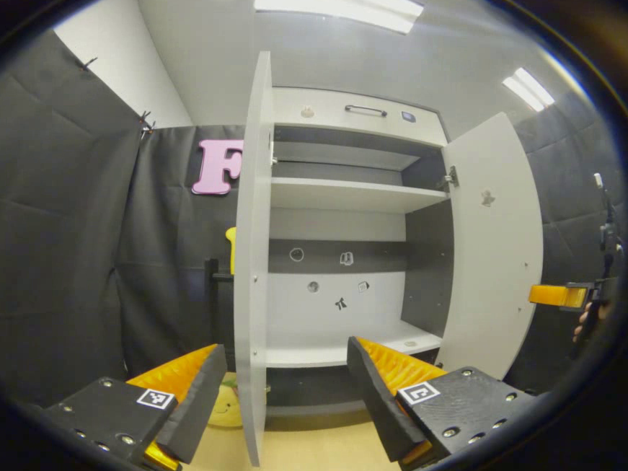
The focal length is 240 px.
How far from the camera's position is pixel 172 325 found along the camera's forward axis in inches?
27.23

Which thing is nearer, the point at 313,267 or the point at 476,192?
the point at 476,192

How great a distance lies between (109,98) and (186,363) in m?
1.192

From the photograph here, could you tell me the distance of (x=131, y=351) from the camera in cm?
62.0

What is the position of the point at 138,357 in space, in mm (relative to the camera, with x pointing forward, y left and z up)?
(625, 708, -606)

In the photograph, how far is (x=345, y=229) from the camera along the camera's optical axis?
1.961ft

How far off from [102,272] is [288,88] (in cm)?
96.0

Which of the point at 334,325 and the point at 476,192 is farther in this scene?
the point at 334,325

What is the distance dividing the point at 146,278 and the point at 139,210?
304 mm

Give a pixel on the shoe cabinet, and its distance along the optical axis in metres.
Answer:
[351,115], 0.371 metres

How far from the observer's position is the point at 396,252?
635 mm

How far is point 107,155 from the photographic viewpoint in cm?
62.2

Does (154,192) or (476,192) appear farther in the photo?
(154,192)

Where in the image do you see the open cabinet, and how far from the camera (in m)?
[347,255], 0.596 m

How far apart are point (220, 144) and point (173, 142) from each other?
21.2 cm

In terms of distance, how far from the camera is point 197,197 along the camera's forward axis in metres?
0.756

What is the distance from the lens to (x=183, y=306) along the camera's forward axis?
2.336 feet

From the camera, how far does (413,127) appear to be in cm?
40.3

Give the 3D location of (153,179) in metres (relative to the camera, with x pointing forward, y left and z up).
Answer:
(0.714, 0.619, 0.246)

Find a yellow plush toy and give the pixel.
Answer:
(223, 408)
